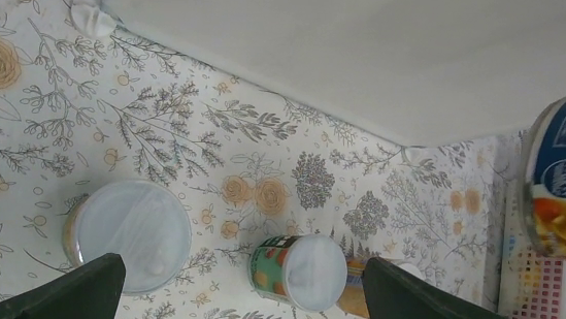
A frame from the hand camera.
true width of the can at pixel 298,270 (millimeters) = 60
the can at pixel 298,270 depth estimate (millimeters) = 341
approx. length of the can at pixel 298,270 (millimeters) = 90
